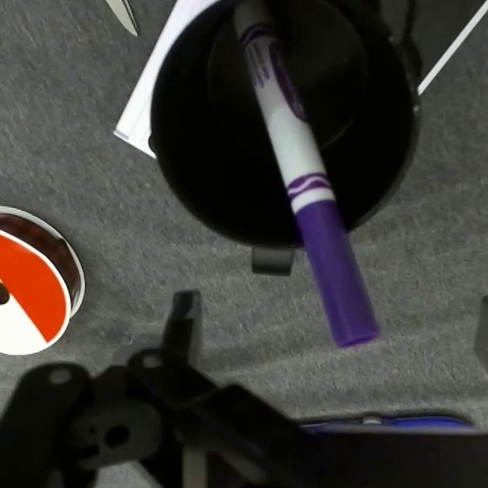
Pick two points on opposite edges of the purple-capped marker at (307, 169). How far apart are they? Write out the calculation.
Actual size ≈ 1.5 cm
Endpoints: (283, 178), (323, 164)
Size in the image = √((323 - 283)² + (178 - 164)²) = 42 px
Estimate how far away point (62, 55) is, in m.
0.282
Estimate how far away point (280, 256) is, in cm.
20.2
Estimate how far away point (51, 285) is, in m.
0.330
